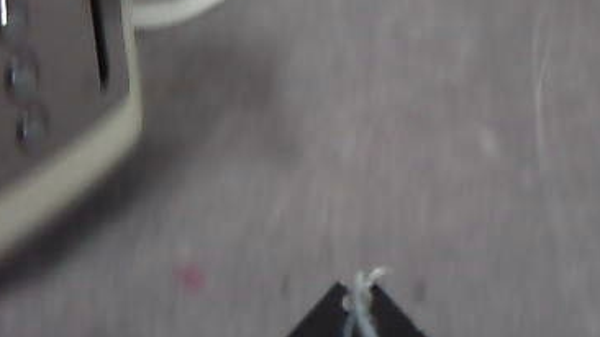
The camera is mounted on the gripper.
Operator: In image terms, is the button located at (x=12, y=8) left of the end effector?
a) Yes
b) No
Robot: a
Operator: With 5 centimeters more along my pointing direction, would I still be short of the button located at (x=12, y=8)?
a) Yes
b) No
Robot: a
